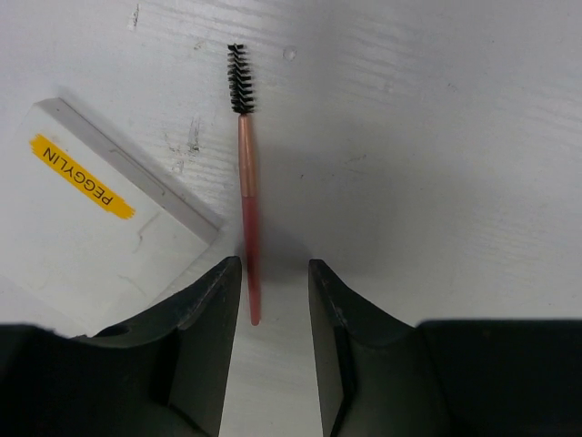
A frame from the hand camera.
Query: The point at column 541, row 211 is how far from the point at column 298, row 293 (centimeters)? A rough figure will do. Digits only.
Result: 10
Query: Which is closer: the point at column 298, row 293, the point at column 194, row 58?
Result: point at column 194, row 58
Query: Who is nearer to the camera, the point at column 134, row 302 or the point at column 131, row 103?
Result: point at column 131, row 103
